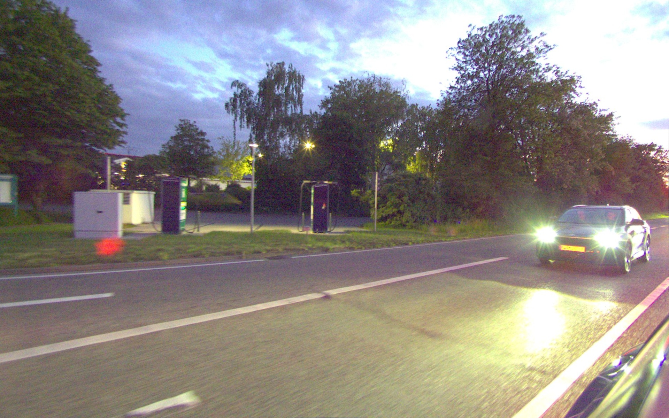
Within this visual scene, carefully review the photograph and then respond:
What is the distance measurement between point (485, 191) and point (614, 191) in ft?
128

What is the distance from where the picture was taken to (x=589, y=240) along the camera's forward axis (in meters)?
8.23

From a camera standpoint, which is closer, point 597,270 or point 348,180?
point 597,270

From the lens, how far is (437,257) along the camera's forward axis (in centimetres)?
1022

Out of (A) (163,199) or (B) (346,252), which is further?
(A) (163,199)

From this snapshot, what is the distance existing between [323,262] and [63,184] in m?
33.7

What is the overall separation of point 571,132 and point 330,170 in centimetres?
2254

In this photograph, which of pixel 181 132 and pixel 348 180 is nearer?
pixel 348 180

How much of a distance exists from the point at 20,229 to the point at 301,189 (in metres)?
21.4

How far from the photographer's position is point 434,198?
22637mm

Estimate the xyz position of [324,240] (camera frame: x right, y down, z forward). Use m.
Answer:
(-0.22, 1.32, 13.19)

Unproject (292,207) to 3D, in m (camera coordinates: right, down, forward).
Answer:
(-3.53, 0.17, 32.70)

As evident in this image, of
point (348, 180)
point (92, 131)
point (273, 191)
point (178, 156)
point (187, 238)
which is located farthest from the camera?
point (178, 156)

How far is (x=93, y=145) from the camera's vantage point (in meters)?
21.3

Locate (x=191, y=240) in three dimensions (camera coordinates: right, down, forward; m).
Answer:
(-4.76, 1.17, 11.85)

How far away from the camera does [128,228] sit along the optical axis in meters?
16.0

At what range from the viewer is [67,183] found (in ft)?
105

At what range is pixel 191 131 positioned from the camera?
43.8 metres

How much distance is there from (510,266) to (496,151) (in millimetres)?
23564

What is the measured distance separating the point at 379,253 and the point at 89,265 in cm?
760

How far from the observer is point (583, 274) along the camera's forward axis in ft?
25.4

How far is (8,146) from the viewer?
1622 centimetres

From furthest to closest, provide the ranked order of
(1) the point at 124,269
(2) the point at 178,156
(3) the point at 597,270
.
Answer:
(2) the point at 178,156, (3) the point at 597,270, (1) the point at 124,269
